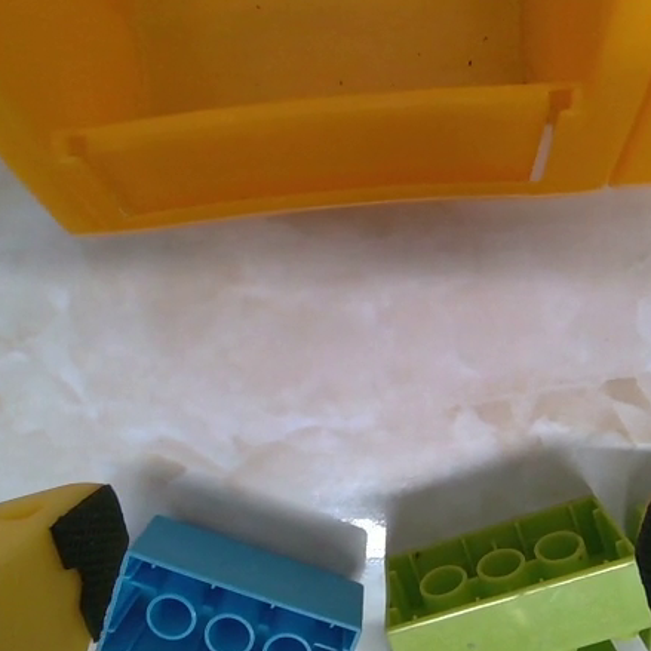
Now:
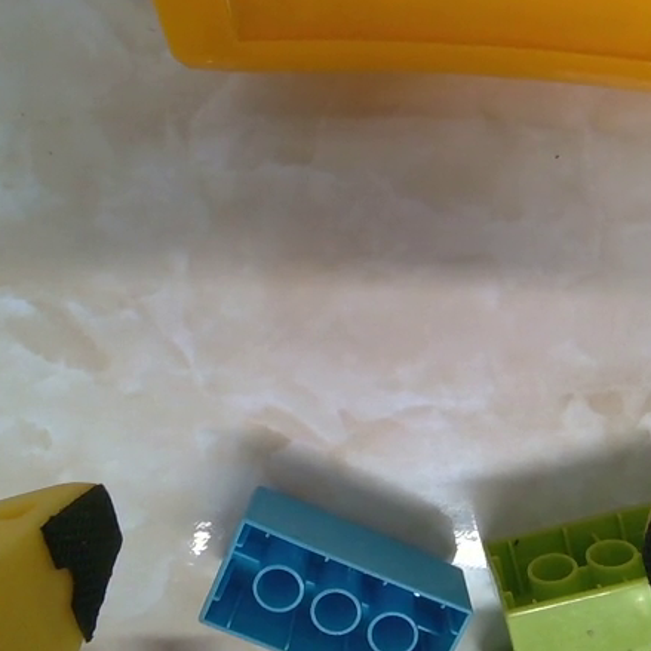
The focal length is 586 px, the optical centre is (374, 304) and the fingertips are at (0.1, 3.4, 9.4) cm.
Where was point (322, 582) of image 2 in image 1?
[220, 606]
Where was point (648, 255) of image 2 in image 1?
[523, 262]
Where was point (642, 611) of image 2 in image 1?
[519, 622]
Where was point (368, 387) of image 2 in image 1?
[256, 412]
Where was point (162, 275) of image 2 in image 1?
[45, 315]
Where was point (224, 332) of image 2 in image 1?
[111, 367]
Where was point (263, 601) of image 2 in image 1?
[157, 630]
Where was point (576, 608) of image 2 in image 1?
[454, 622]
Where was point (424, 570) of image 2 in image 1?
[318, 590]
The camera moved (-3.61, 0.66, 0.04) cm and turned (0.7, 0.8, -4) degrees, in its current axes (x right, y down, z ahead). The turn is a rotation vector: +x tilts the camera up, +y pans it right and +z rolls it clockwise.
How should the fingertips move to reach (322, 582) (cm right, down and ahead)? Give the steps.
Match in image 1: (220, 606)
Lens distortion: small
With the camera's turn undone = (220, 606) rotated by (-0.7, -0.8, 4) degrees = (189, 604)
Disparity in x = 189 - 322 = -133 px
Pixels from centre = 189 - 374 = -185 px
Depth = (focal length × move right - pixels from centre × move ahead) / disparity = (586 × (-3.61) - (-185) × 0.04) / (-133) = (-2115.46 - (-7.4)) / (-133) = -2108.06 / (-133) = 15.9 cm
Right of the camera = (x - centre x) × depth / focal length = (322 - 374) × 15.9 / 586 = -1.4 cm
Down from the camera = (y - centre y) × depth / focal length = (582 - 304) × 15.9 / 586 = 7.5 cm
Offset = (right, down, depth) - fingertips = (-1.4, 7.5, 15.9) - (0.1, 3.4, 9.4) = (-1.5, 4.1, 6.5) cm
If I closed now, would that point be between the fingertips? no
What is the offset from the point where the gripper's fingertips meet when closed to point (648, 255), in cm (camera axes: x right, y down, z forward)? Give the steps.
Match in image 1: (523, 262)
Lens distortion: small
With the camera's turn undone = (523, 262) rotated by (-0.7, -0.8, 4) degrees = (517, 279)
Disparity in x = 517 - 648 = -131 px
Pixels from centre = 517 - 374 = 143 px
Depth = (focal length × move right - pixels from centre × move ahead) / disparity = (586 × (-3.61) - 143 × 0.04) / (-131) = (-2115.46 - 5.72) / (-131) = -2121.18 / (-131) = 16.2 cm
Right of the camera = (x - centre x) × depth / focal length = (648 - 374) × 16.2 / 586 = 7.6 cm
Down from the camera = (y - centre y) × depth / focal length = (255 - 304) × 16.2 / 586 = -1.4 cm
Offset = (right, down, depth) - fingertips = (7.6, -1.4, 16.2) - (0.1, 3.4, 9.4) = (7.5, -4.8, 6.8) cm
If I closed now, would that point be between the fingertips? no
